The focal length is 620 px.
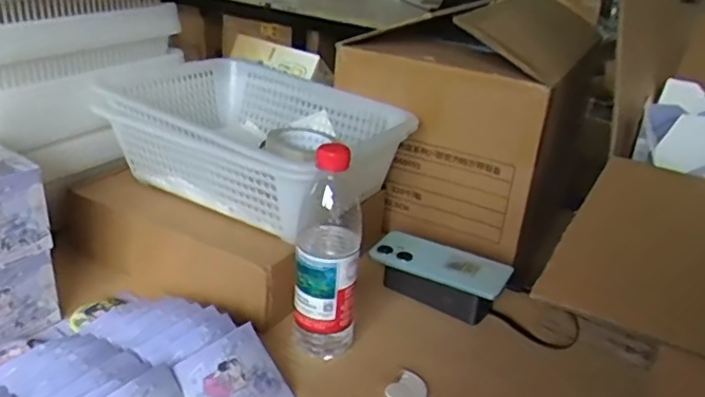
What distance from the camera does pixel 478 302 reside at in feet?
2.220

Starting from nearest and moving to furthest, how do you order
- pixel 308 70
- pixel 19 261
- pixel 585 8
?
pixel 19 261
pixel 308 70
pixel 585 8

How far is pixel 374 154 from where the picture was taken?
74.5 cm

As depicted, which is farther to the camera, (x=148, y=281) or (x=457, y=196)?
(x=457, y=196)

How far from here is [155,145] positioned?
71.7cm

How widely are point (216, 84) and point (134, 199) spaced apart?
0.225 metres

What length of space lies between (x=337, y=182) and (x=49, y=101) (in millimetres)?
374

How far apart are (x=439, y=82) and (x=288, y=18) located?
1773 millimetres

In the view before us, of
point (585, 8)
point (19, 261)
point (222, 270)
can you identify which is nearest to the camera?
point (19, 261)

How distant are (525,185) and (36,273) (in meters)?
0.547

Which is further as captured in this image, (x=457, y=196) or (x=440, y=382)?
(x=457, y=196)

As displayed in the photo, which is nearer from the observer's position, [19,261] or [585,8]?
[19,261]

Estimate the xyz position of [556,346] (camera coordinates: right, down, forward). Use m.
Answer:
(0.228, 0.166, 0.693)

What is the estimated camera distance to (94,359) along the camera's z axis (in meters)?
0.543

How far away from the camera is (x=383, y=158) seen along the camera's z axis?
760 mm

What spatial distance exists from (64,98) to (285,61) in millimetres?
400

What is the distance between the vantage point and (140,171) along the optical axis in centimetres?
78.0

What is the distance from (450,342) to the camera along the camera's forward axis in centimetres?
67.2

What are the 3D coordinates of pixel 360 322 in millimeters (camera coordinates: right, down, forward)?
(9, 138, 691)

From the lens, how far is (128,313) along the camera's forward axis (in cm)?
63.9

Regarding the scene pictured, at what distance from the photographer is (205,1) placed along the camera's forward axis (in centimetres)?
264.8

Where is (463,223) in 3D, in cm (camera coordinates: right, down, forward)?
(14.9, 3.3, 83.3)

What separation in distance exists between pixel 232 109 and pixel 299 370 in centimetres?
42.9
